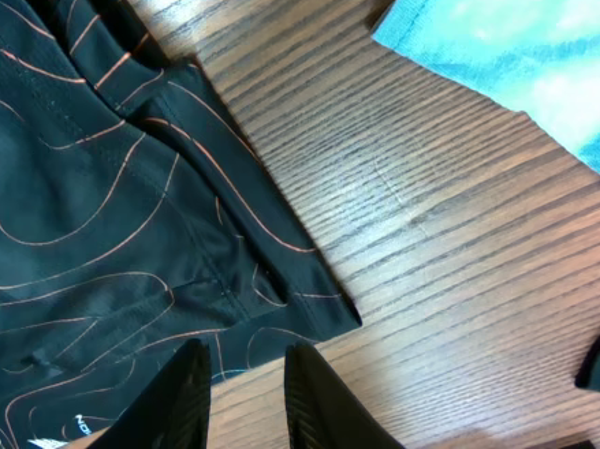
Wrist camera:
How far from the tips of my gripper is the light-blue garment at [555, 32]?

0.14 m

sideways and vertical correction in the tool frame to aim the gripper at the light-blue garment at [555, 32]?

0.10 m right; 0.06 m up

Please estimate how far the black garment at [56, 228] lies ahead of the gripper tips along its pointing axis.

0.08 m

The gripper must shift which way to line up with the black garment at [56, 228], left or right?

Left

